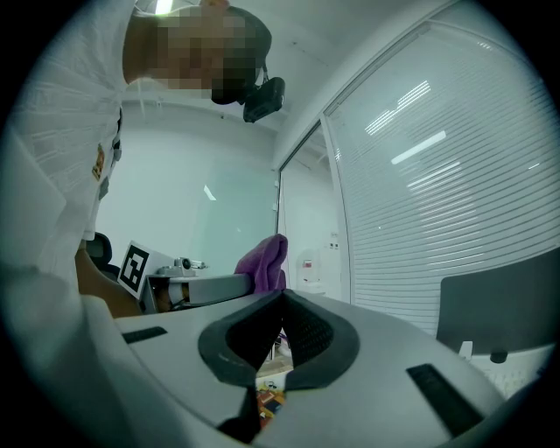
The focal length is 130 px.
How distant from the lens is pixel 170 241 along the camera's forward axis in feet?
3.654

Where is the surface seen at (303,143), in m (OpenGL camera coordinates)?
(0.242, 0.890, -1.331)

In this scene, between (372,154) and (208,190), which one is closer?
(372,154)

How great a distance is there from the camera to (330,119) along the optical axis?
36.43 inches

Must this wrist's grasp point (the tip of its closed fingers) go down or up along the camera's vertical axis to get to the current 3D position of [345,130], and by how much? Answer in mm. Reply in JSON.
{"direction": "up", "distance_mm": 705}

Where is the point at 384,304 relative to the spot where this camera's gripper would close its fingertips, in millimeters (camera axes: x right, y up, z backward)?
(416, -270, -290)

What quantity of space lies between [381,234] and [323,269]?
56.75 inches

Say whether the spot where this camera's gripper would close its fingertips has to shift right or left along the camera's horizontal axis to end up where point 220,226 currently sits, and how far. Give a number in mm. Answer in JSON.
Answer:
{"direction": "left", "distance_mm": 640}

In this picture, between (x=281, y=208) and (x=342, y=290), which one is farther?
(x=281, y=208)

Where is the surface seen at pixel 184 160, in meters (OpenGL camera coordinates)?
(-1.267, 0.826, -1.398)

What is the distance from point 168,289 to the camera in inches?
4.57

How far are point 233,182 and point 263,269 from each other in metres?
1.562

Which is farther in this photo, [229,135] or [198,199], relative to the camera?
[229,135]

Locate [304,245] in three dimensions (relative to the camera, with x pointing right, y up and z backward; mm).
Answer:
(352, -324, -1944)

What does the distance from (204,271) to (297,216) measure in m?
1.463

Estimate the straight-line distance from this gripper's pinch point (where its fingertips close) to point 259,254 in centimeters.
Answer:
4.2

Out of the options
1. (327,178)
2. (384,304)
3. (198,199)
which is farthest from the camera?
(327,178)

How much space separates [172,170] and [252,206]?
113.5cm

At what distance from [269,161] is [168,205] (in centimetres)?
151.7

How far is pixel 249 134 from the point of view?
78.58 inches

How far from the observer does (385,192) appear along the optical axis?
0.491m

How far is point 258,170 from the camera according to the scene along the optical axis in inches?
65.02

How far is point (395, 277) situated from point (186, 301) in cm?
61.9

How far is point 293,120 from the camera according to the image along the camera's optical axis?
1.607m

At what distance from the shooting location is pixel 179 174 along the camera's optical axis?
1322mm

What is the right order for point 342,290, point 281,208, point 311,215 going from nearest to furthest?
point 342,290 < point 281,208 < point 311,215

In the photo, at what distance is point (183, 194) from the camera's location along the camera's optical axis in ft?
4.190
